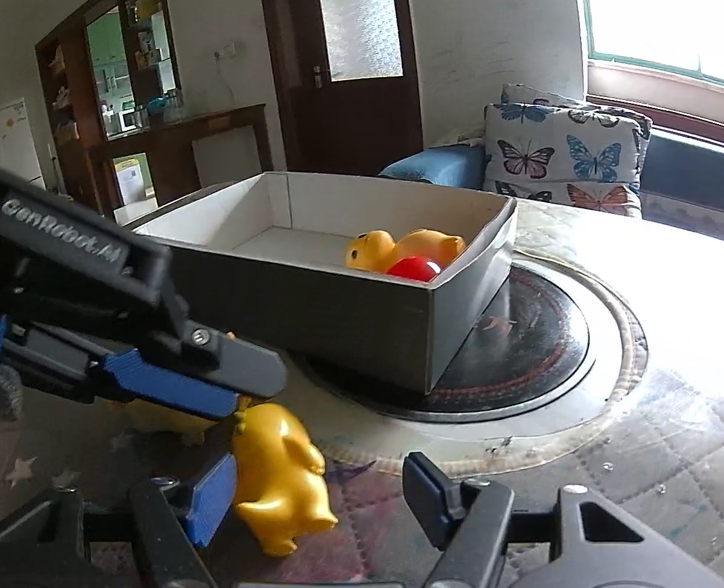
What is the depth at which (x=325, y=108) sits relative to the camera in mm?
2493

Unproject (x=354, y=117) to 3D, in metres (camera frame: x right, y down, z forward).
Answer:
(-0.027, -1.012, 2.423)

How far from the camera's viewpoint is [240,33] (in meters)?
2.299

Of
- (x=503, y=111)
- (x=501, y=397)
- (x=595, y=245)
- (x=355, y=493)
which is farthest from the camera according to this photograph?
(x=503, y=111)

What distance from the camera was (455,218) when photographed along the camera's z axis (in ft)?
1.297

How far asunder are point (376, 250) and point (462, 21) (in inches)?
75.82

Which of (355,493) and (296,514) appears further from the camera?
(355,493)

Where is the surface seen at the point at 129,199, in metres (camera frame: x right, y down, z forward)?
(-2.144, -0.955, 3.763)

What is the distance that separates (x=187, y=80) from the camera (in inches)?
102.70

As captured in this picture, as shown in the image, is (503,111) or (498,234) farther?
(503,111)

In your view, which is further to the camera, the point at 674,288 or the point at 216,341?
the point at 674,288

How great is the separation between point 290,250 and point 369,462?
0.936ft

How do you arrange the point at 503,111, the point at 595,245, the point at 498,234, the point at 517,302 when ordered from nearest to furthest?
the point at 498,234
the point at 517,302
the point at 595,245
the point at 503,111

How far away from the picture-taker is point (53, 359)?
0.484 feet

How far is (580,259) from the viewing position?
1.348 ft

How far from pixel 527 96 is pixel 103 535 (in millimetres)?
1882

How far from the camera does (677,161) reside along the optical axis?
1395 millimetres

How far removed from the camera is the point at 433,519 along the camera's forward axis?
9.2 cm

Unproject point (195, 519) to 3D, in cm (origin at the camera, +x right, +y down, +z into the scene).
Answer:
(-3.5, 4.7, 8.1)

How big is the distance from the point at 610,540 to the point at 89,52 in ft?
15.876

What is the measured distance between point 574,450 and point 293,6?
278.1 cm

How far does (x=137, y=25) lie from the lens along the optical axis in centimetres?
269.4

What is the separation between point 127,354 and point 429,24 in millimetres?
2144
